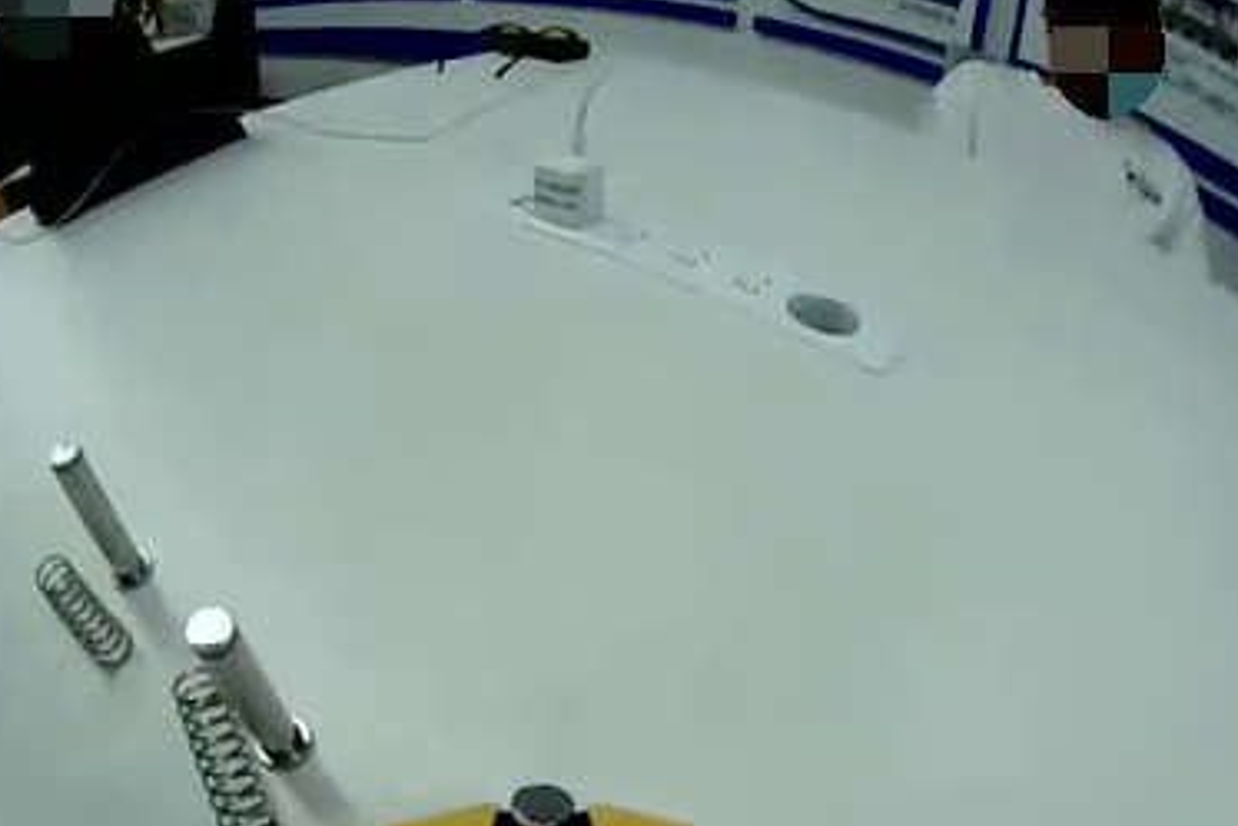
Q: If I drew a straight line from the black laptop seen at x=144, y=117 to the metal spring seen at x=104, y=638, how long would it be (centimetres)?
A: Around 55.5 centimetres.
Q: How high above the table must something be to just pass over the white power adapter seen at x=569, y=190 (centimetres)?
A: Around 4.0 centimetres.
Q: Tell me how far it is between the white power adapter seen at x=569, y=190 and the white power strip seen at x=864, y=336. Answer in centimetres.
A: Around 18.6 centimetres.
